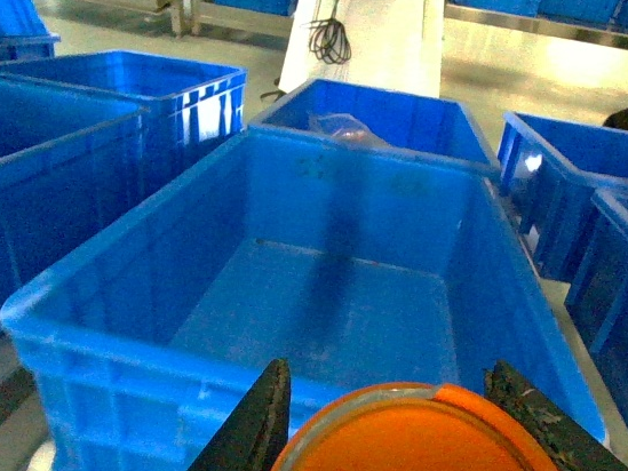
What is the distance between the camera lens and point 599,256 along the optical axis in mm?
561

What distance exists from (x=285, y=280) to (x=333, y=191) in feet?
0.451

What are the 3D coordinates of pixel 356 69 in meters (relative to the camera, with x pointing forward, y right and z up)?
(1.517, 0.141, 0.551)

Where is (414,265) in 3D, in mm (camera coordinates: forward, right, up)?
(641, 143, -43)

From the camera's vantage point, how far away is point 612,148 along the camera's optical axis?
0.967 metres

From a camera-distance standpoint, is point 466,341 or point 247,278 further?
point 247,278

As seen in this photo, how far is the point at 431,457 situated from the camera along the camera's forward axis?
0.209ft

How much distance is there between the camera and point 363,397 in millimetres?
73

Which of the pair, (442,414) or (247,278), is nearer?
(442,414)

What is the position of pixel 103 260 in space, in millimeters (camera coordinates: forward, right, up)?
(320, -143, -17)

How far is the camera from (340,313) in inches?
21.81

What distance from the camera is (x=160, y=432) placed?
25.4 centimetres

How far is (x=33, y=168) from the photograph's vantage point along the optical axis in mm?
476

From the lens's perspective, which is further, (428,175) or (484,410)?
(428,175)

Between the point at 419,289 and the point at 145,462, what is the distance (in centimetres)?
42.4

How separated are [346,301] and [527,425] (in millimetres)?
506

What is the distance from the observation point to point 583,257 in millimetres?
583

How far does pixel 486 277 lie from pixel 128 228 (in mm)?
329

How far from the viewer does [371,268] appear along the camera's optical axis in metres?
0.643

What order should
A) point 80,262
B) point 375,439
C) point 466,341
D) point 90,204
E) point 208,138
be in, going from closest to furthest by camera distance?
point 375,439 → point 80,262 → point 466,341 → point 90,204 → point 208,138

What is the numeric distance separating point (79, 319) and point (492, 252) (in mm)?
363

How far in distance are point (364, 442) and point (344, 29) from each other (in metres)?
1.576

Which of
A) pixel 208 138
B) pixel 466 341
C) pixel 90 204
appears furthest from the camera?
pixel 208 138
